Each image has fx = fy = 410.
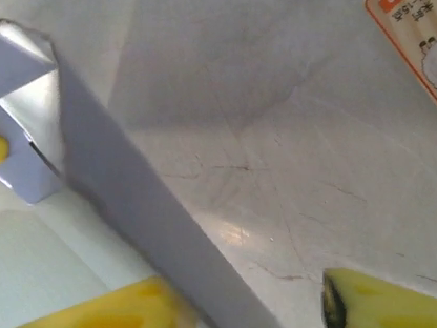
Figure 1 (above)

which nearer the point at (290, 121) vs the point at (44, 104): the point at (290, 121)
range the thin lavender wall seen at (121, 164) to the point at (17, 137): 67 millimetres
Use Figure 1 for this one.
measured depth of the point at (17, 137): 272 millimetres
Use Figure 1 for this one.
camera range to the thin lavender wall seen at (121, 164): 277 millimetres
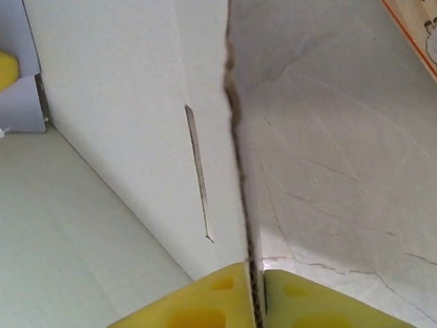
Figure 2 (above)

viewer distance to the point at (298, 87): 171 millimetres
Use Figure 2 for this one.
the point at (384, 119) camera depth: 150 millimetres
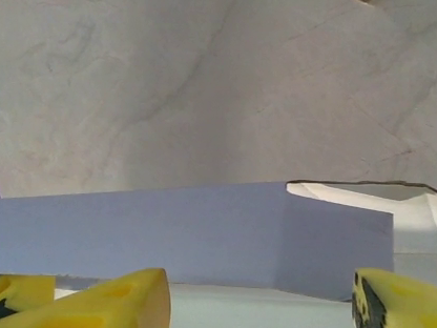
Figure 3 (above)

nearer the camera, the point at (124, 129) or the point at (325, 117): the point at (325, 117)
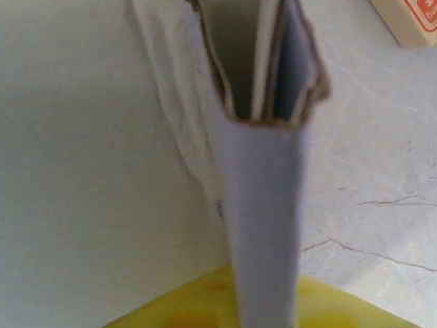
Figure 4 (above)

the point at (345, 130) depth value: 129 millimetres
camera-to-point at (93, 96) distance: 113 millimetres
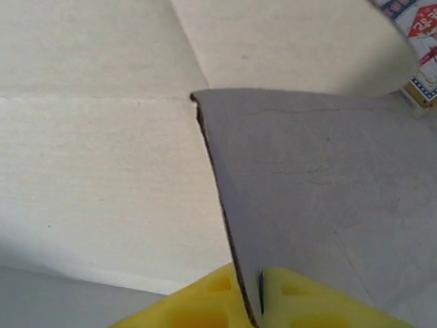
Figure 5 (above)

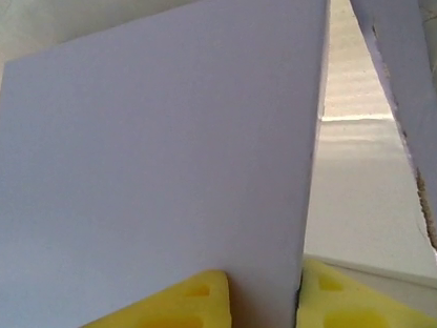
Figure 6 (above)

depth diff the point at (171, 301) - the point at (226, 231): -25 millimetres
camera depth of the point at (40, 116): 191 millimetres
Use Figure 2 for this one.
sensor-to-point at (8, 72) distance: 236 millimetres
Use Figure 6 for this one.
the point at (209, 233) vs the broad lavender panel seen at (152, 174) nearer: the point at (209, 233)
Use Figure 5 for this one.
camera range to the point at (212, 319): 74 millimetres
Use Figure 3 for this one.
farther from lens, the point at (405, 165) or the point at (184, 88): the point at (184, 88)
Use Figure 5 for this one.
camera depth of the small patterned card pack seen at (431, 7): 175 millimetres
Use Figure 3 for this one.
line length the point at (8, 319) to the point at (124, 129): 400 millimetres
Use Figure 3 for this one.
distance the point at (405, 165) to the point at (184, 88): 214 millimetres
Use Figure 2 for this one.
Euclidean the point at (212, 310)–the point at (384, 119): 108 millimetres
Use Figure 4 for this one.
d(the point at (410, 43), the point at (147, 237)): 99 millimetres
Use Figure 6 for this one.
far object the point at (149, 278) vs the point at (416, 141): the point at (149, 278)
